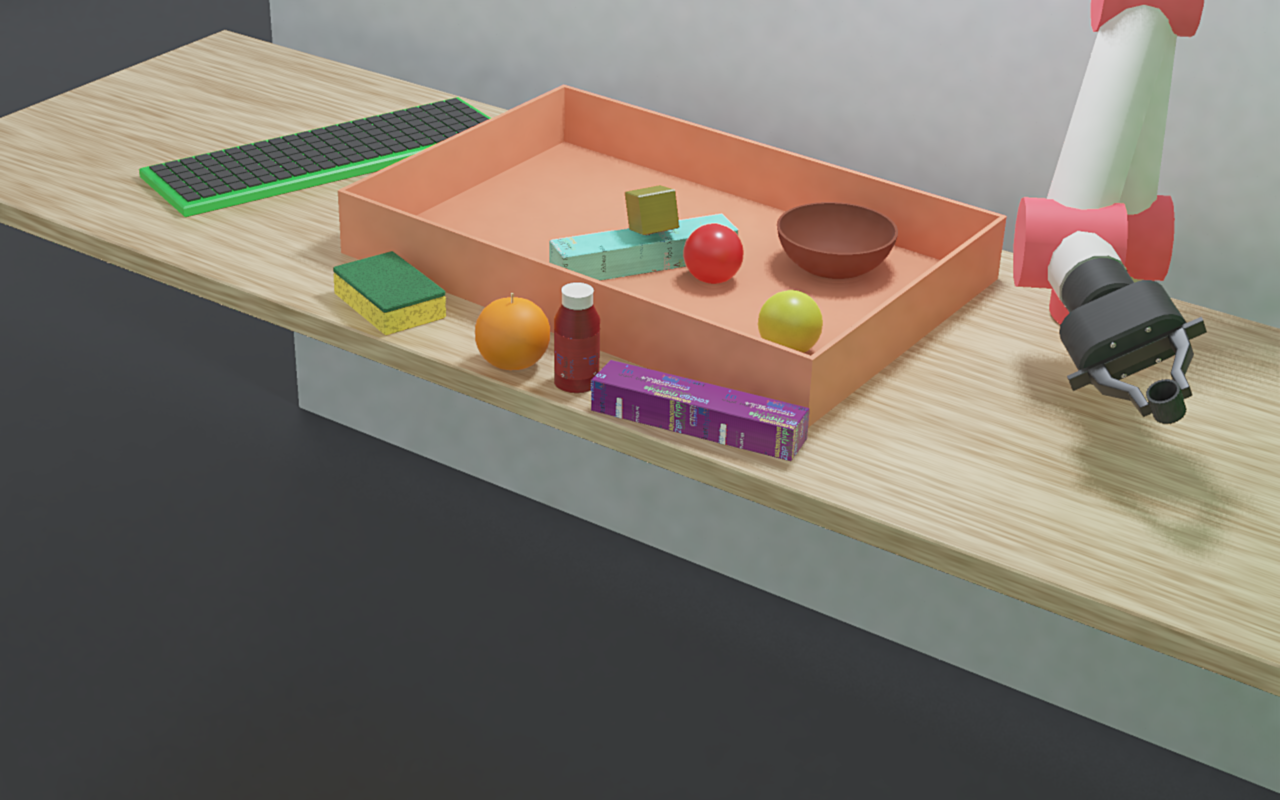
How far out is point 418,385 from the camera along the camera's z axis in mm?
2978

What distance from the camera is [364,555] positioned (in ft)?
9.202

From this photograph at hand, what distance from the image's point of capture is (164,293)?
348.4cm

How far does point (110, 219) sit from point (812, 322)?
82.5 cm

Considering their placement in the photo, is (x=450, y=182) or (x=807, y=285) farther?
(x=450, y=182)

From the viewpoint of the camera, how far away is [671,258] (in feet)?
6.933

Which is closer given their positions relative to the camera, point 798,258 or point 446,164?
point 798,258

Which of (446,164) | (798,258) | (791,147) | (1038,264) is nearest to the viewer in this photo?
(1038,264)

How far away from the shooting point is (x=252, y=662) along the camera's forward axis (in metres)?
2.588

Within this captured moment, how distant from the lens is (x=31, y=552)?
2790 millimetres

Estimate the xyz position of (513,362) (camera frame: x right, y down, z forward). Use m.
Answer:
(-0.123, -0.037, 1.897)

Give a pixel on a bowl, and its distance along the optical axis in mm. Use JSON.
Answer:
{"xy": [836, 235], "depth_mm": 2168}

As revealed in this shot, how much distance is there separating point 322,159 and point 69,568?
0.811 metres

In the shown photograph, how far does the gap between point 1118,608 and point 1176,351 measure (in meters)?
0.263

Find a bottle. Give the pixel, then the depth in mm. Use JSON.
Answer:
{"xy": [576, 340], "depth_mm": 1861}

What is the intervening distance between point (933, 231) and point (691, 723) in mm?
745

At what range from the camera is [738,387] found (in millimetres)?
1876

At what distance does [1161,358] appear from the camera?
1779mm

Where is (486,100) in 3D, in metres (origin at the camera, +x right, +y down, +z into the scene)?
(-0.210, -0.409, 2.661)
